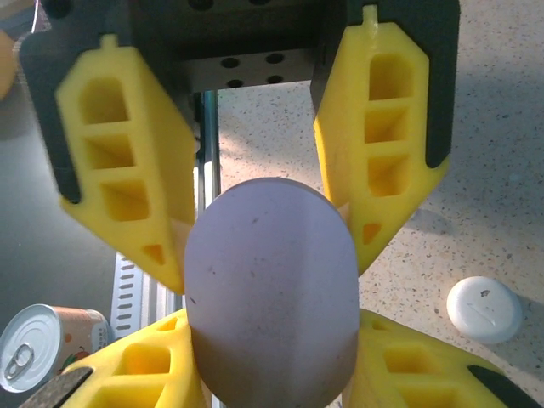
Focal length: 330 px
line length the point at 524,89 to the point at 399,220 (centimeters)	33.4
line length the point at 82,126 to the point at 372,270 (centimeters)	27.2
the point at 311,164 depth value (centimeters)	35.9
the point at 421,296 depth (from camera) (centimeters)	28.1
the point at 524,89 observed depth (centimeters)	31.7
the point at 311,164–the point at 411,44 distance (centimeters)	28.5
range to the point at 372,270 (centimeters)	30.0
